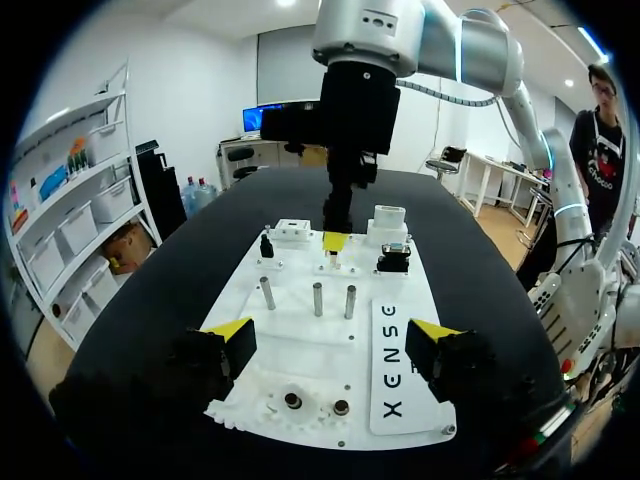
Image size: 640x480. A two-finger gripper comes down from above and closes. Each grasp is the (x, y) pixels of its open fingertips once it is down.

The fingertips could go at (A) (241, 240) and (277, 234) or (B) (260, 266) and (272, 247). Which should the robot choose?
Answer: B

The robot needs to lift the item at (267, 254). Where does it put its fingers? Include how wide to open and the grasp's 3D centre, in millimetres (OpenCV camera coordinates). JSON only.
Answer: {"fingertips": [[246, 260], [287, 250]], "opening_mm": 57, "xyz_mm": [-83, 15, 272]}

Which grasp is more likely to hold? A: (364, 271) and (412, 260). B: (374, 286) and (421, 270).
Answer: A

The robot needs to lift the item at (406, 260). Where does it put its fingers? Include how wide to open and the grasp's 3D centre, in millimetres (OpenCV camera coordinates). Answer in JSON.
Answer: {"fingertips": [[368, 263], [415, 271]], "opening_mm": 60, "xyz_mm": [77, 28, 252]}

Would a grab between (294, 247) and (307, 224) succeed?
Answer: Yes

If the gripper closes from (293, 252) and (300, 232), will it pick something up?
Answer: No

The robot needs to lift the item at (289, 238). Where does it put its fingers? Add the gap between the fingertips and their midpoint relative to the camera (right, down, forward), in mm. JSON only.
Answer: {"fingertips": [[266, 236], [319, 234]], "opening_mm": 84, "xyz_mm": [-59, -14, 329]}

